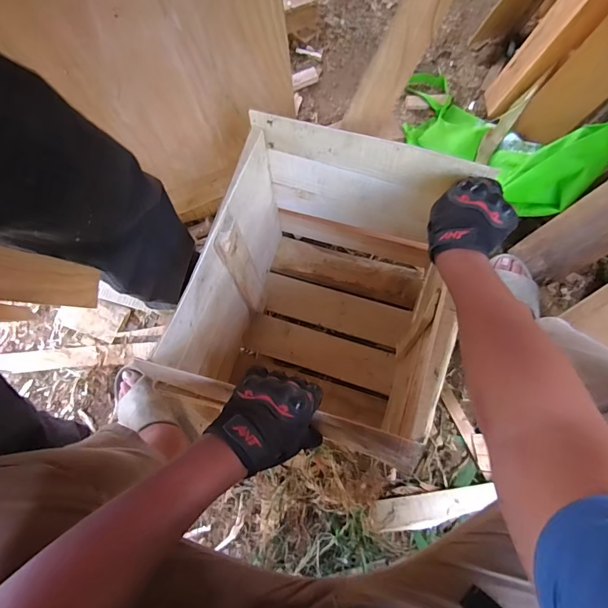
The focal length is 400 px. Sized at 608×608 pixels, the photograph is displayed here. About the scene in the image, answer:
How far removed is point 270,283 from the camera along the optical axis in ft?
3.054

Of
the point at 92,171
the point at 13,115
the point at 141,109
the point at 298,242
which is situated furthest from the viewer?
the point at 298,242

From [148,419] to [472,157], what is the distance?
0.942 m

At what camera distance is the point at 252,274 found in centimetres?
77.6

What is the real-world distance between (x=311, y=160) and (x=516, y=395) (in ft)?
1.650

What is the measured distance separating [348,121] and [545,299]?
0.612 m

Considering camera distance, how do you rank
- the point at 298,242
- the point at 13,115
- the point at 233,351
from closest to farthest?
1. the point at 13,115
2. the point at 233,351
3. the point at 298,242

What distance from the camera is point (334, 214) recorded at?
82.7 cm

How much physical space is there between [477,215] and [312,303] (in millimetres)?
479

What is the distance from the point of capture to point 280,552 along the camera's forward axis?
75.2 centimetres

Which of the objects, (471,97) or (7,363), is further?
(471,97)

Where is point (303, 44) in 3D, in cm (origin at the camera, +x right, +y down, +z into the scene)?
(-0.1, -75.6, 117.5)

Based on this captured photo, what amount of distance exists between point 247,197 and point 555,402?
53.2 cm

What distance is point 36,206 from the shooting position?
45.5cm

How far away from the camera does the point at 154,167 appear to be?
82.2 cm

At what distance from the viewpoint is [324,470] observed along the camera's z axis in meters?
0.790

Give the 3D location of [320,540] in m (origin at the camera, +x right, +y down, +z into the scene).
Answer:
(0.031, 0.437, 0.743)

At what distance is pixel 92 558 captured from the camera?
0.316 m

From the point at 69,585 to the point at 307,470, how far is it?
537 millimetres

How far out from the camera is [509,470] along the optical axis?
33.0 cm

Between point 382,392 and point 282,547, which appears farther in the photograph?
point 382,392

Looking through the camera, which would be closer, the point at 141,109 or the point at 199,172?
the point at 141,109

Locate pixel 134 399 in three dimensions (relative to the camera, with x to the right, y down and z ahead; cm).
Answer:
(-34.7, 19.5, 82.2)
